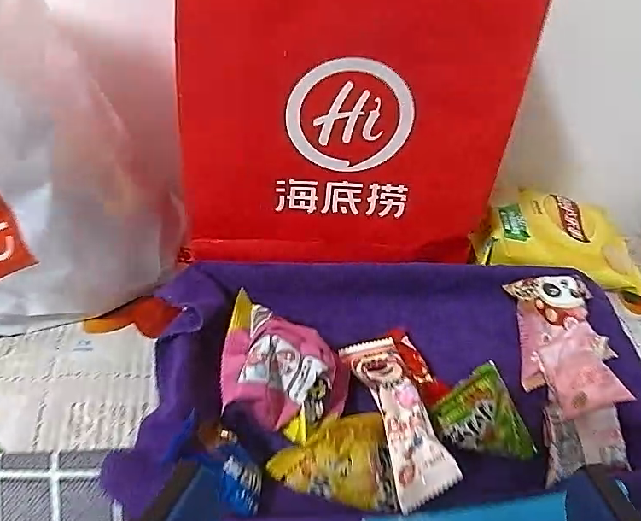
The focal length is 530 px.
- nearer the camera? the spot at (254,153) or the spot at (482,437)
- the spot at (482,437)
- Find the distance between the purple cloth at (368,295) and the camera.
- 41 cm
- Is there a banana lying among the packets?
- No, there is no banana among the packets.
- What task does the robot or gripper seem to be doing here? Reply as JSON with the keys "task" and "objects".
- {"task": "picking up or sorting small wrapped snacks", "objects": "wrapped snack packets"}
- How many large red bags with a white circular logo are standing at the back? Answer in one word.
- One
